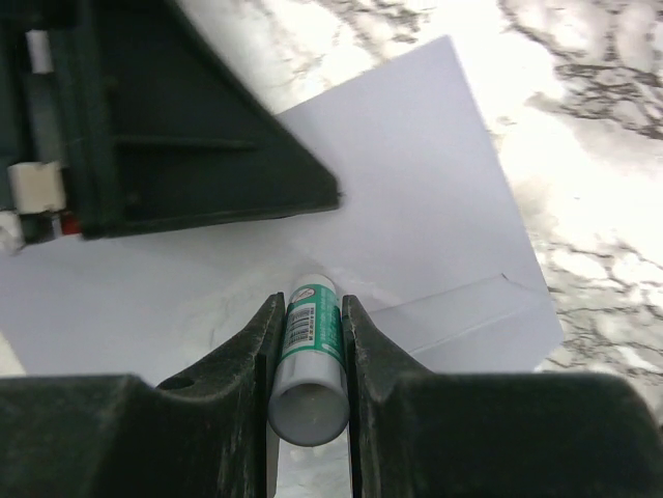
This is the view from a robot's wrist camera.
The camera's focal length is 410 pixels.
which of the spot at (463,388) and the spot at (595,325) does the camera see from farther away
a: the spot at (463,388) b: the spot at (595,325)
b
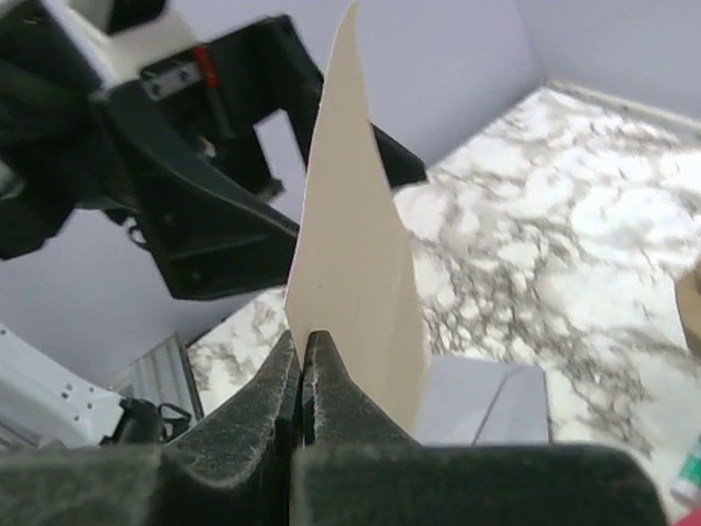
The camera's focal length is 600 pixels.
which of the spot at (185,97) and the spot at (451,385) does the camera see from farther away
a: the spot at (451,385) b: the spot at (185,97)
a
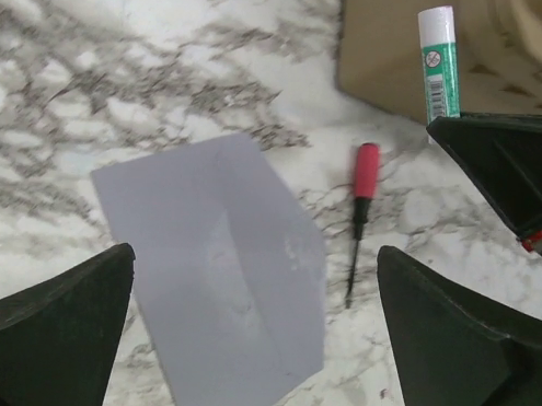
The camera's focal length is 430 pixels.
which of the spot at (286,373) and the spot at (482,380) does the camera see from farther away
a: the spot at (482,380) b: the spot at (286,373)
b
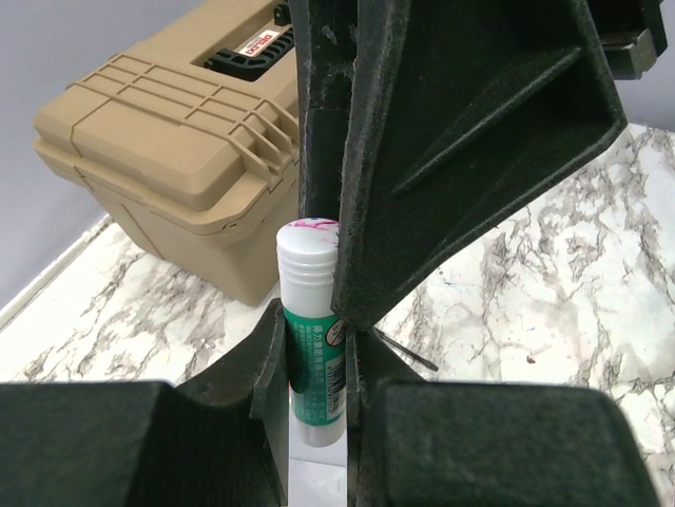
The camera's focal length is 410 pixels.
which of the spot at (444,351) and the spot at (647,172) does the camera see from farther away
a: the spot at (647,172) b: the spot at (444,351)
a
